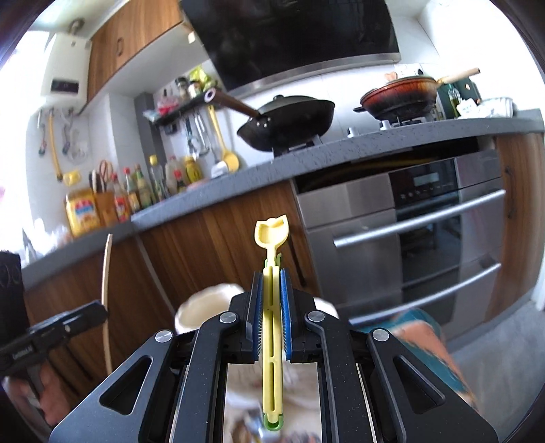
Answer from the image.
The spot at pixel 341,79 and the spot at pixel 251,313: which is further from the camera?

The spot at pixel 341,79.

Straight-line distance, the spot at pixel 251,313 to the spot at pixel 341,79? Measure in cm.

107.7 centimetres.

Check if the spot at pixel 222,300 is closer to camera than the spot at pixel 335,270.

Yes.

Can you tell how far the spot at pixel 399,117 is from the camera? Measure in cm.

53.7 centimetres.

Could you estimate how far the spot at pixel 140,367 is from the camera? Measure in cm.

4.7 centimetres.

